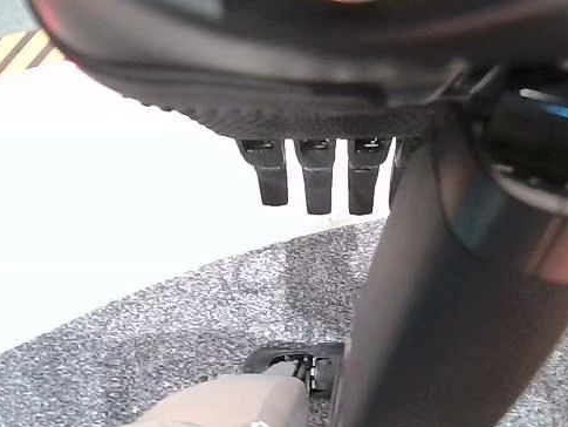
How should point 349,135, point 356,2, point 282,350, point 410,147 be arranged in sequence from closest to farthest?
point 356,2
point 349,135
point 410,147
point 282,350

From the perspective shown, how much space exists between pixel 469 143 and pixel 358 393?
0.054 metres

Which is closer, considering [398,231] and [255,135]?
[398,231]

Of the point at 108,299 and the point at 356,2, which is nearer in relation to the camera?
the point at 356,2

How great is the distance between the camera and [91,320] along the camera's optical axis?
0.471 m

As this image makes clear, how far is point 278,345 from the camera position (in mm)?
455

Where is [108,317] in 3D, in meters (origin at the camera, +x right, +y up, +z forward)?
(-0.217, -0.131, 0.471)

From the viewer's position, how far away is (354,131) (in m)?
0.075

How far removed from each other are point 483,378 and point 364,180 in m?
0.117

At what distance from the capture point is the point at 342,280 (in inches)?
18.75

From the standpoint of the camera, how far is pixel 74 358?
45.8 cm

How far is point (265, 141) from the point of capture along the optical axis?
129 mm

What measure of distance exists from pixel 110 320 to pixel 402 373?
0.484 m

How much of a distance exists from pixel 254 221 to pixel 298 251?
76mm

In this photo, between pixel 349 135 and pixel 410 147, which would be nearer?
pixel 349 135

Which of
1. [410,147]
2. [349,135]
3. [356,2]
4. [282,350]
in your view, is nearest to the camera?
[356,2]

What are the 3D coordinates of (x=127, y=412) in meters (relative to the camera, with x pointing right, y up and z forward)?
(-0.185, -0.238, 0.439)

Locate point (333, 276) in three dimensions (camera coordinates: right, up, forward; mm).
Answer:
(68, -87, 478)

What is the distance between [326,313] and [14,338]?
38.3 cm

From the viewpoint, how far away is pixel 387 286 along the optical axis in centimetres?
6.3

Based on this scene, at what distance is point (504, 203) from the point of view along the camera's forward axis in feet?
0.140

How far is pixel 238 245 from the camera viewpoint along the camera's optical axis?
0.499 meters

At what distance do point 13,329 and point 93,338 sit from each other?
9.8 cm
